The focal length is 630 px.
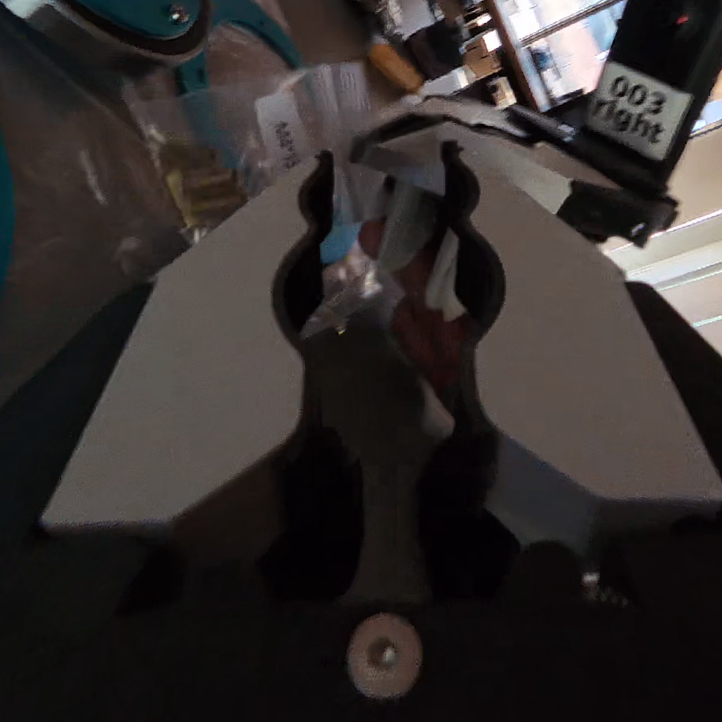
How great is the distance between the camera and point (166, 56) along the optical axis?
0.520ft

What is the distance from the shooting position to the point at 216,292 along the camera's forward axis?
93mm

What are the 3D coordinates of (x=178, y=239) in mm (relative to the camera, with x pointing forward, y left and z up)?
(175, 50, 36)

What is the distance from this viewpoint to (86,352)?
8.6cm

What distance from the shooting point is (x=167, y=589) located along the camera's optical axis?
70mm

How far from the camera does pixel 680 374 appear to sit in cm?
7.9

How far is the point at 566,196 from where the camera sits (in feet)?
0.57

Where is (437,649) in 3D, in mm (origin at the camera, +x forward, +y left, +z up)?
(57, -6, -21)

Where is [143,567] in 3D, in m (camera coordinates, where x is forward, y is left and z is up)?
(0.067, 0.020, -0.017)

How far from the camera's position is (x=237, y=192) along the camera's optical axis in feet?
0.48

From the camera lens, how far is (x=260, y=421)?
7.7 centimetres

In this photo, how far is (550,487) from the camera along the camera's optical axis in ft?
0.23
